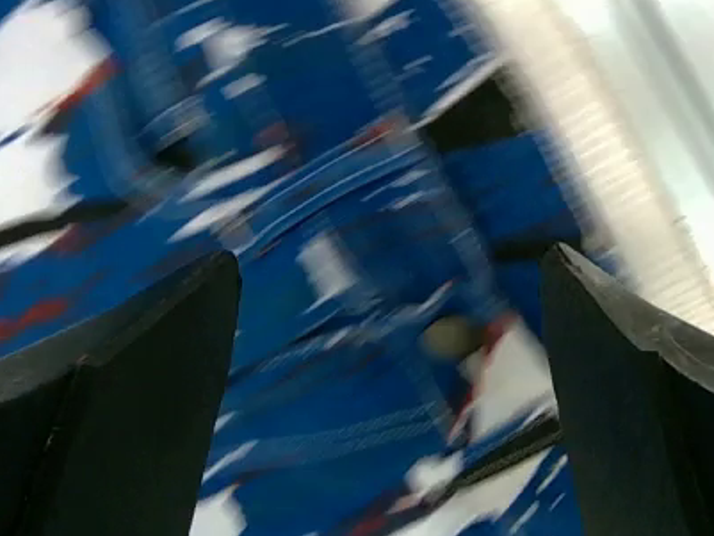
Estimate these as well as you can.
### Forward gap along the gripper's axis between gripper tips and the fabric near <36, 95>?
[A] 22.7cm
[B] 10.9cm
B

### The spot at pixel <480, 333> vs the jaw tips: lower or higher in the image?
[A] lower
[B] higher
A

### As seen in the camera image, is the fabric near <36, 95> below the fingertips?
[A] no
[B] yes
A

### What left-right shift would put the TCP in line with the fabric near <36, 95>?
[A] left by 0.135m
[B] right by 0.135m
A

